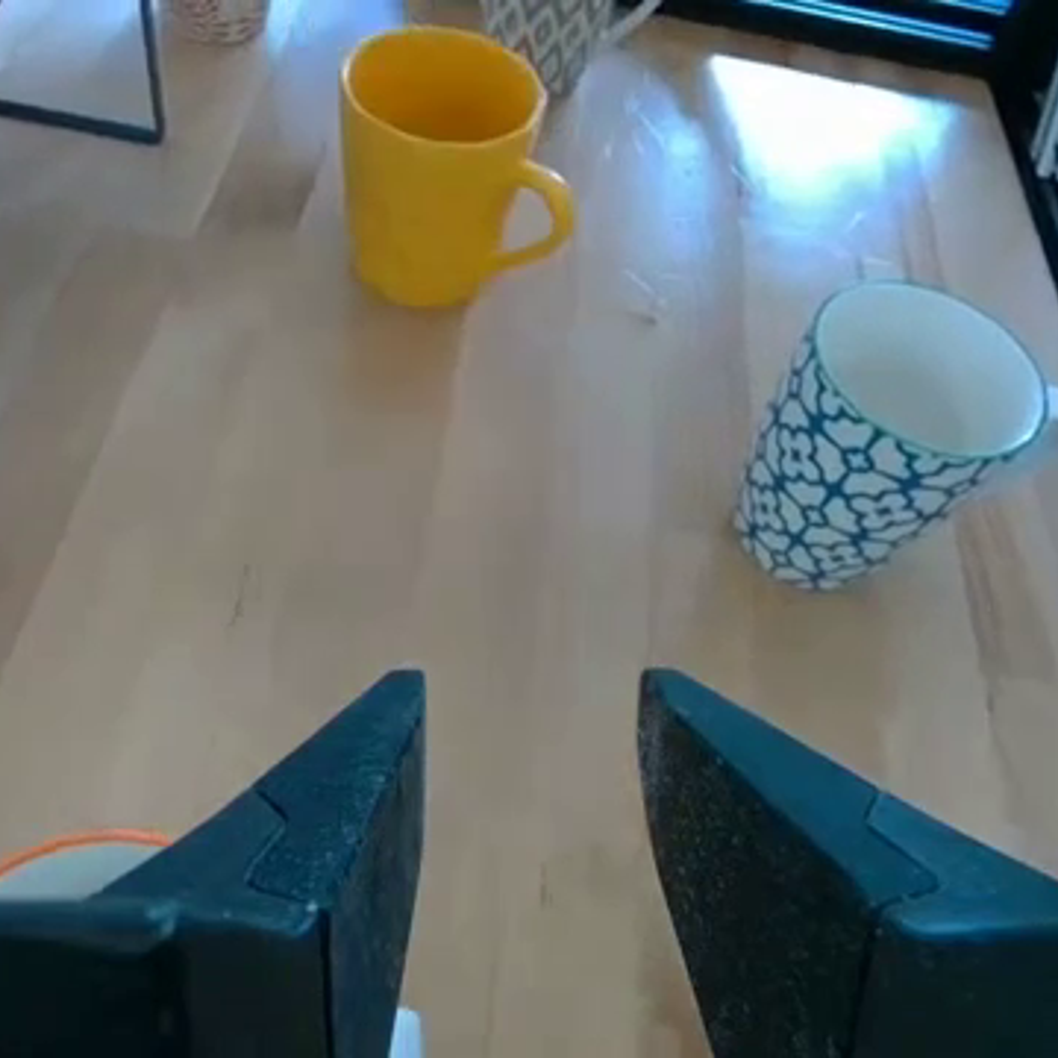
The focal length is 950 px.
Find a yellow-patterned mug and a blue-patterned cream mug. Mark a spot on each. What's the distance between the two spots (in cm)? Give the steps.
Yellow-patterned mug: pixel (442, 92), depth ≈ 45.1 cm
Blue-patterned cream mug: pixel (839, 480), depth ≈ 33.8 cm
Difference across the image ≈ 23.8 cm
Depth difference = 45.1 - 33.8 = 11.3 cm
Distance = √(difference across the image² + depth difference²) = √(23.8² + 11.3²) = 26.3 cm
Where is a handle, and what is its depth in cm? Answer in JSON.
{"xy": [539, 177], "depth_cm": 42.3}
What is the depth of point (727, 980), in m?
0.081
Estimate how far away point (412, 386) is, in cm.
43.9
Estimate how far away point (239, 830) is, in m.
0.067
